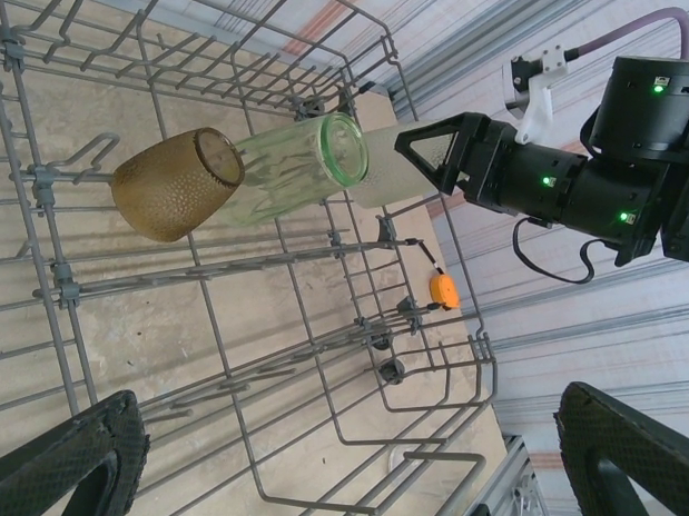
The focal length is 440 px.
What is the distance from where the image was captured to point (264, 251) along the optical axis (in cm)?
49.6

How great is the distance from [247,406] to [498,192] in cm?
30.4

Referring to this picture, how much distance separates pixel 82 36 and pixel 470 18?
0.61 metres

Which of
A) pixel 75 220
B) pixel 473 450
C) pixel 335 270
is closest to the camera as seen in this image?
pixel 75 220

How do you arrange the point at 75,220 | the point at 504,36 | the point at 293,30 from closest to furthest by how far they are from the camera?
the point at 75,220 → the point at 293,30 → the point at 504,36

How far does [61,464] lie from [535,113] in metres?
0.37

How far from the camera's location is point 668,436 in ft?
0.22

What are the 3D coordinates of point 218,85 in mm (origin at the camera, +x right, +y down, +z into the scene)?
(-152, -209, 521)

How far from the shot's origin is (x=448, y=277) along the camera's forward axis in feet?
2.49

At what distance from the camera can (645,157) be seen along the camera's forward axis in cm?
28.2

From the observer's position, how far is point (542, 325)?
791 mm

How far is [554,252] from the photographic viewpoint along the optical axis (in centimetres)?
76.6

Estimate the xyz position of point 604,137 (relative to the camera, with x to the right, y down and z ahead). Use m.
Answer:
(0.178, -0.082, 0.294)

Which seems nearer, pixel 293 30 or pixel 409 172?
pixel 409 172

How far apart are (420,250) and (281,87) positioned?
1.152ft

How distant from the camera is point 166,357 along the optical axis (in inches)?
14.86

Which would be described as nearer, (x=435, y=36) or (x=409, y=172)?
(x=409, y=172)

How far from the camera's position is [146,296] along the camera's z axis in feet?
1.25

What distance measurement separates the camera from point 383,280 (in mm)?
654

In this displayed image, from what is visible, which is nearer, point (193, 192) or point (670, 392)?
point (193, 192)

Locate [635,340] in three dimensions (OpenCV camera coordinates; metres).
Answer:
(0.477, 0.136, 0.706)

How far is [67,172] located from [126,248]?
0.256ft

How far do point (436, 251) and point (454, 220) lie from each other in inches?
4.20
